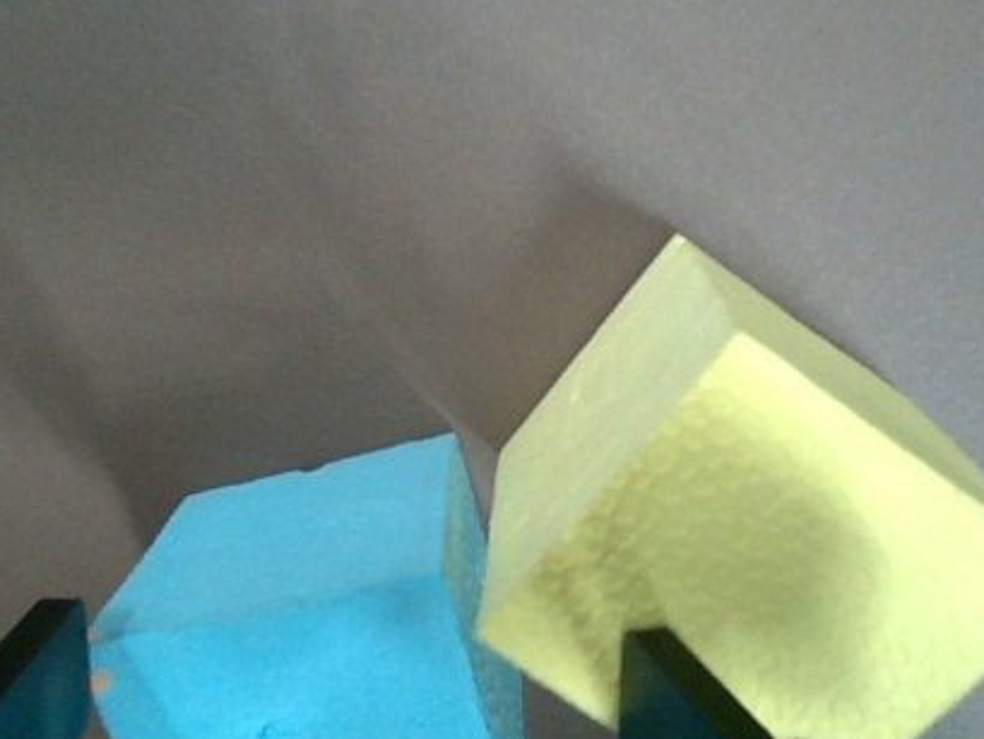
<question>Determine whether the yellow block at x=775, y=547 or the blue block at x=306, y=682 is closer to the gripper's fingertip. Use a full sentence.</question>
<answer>Weighing the yellow block at x=775, y=547 against the blue block at x=306, y=682, the one closer to the hand is the blue block.</answer>
